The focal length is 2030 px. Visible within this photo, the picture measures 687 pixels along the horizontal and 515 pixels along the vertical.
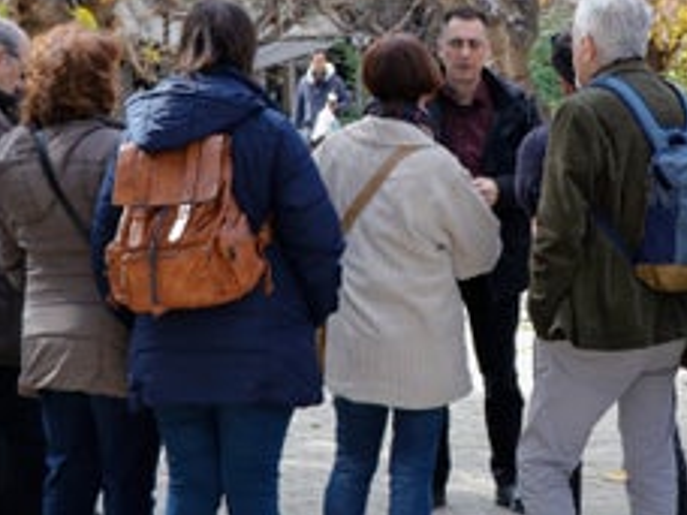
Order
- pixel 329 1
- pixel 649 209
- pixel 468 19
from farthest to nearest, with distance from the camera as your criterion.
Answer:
pixel 329 1 → pixel 468 19 → pixel 649 209

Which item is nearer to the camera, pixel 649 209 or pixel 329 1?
pixel 649 209

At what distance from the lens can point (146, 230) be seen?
18.2 ft

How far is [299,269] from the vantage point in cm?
568

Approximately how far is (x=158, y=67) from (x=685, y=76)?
653 centimetres

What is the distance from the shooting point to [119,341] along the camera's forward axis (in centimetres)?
595

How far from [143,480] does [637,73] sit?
1892 mm

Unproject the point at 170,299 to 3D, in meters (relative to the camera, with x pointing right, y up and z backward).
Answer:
(-0.46, -0.11, -5.49)

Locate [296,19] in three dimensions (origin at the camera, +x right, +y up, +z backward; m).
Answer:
(-0.64, 3.28, -28.14)

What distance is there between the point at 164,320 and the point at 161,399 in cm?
21

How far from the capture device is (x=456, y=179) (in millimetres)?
6188

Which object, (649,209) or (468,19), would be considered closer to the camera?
(649,209)

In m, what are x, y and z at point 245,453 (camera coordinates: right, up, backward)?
(-0.27, -0.54, -5.68)

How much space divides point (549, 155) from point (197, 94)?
1002 mm

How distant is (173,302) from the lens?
5492 mm

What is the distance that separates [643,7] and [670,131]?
371mm

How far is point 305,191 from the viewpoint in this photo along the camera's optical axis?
5.62 metres

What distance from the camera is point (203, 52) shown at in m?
5.65

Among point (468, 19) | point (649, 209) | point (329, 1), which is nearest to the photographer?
point (649, 209)

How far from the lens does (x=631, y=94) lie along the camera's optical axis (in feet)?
18.8

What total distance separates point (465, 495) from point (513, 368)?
30.3 inches

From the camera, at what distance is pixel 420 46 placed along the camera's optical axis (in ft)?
20.6
